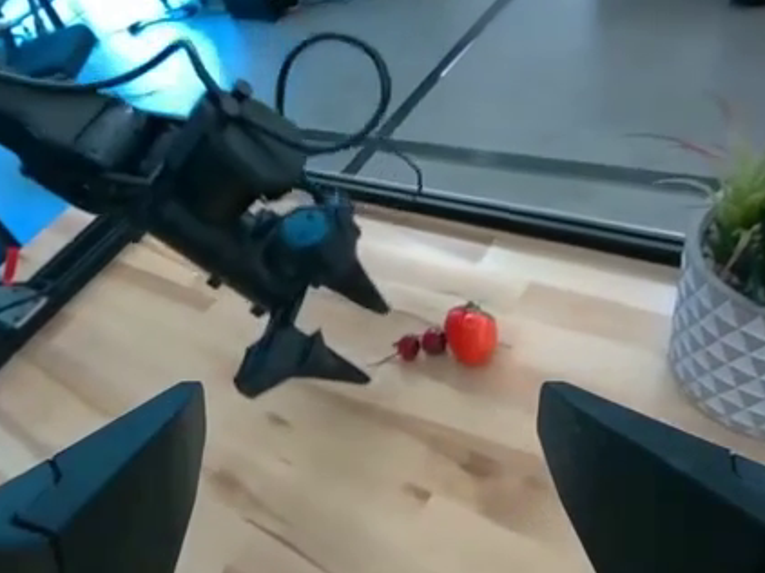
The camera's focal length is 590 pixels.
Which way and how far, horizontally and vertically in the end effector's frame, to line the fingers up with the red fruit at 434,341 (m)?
Right: 0.077 meters / down: 0.155 meters.
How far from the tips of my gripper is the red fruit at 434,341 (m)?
0.411 meters.
